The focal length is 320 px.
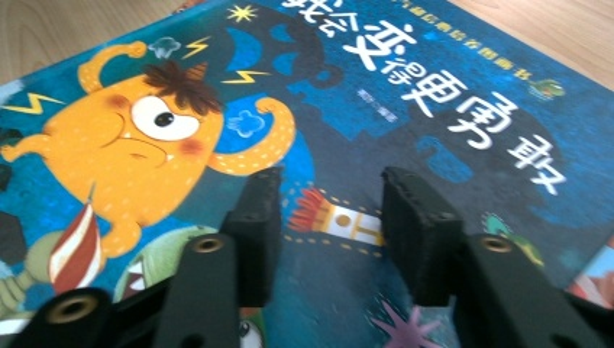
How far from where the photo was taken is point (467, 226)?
109 mm

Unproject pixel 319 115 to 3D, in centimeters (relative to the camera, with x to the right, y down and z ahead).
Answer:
(0.6, -2.6, 13.7)

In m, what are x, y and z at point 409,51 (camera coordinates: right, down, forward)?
(0.052, -0.062, 0.158)

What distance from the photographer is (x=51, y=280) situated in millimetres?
104

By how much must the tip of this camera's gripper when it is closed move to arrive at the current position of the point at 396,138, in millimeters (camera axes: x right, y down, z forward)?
(28, -23, 17)

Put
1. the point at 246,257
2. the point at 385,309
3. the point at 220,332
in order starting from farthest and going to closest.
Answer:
the point at 385,309, the point at 246,257, the point at 220,332

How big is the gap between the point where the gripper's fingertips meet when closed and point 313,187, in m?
0.01

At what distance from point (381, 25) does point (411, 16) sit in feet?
0.06

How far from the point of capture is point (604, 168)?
119 mm

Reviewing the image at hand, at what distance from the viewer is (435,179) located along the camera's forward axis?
0.12 meters

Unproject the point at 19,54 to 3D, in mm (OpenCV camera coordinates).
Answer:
(-191, -81, 209)

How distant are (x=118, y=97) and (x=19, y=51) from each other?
0.13 metres

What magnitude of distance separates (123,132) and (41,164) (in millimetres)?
34

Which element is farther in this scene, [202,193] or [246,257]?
[202,193]

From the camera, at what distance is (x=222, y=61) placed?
0.516 ft

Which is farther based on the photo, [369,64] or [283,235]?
[369,64]

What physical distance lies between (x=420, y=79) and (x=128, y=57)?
0.15 meters

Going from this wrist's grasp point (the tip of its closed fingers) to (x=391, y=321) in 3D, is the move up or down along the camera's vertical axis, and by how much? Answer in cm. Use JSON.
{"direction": "down", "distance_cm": 3.6}

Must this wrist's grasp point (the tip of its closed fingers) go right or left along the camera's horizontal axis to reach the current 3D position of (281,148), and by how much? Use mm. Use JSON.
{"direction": "left", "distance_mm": 19}

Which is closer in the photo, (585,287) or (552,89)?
(585,287)

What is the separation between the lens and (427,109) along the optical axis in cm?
13.8

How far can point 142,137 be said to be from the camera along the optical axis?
0.13 m

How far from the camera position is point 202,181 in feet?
0.40

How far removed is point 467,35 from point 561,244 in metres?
0.11

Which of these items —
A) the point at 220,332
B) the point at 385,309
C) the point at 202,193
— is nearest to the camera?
the point at 220,332

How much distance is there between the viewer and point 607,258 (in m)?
0.11
